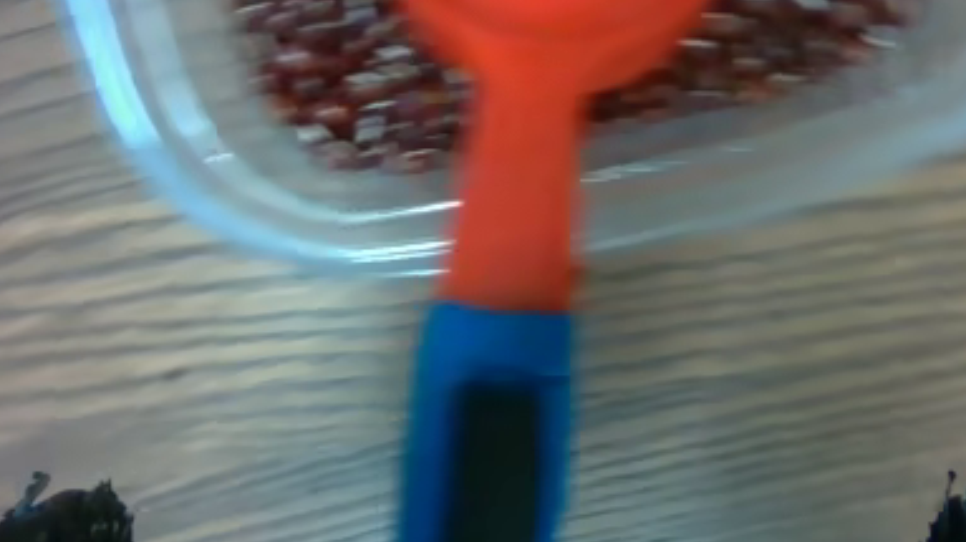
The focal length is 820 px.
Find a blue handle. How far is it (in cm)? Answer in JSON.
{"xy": [493, 394], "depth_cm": 11.4}
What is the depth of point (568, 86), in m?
0.127
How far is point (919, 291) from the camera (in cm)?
20.3
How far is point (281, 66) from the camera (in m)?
0.157
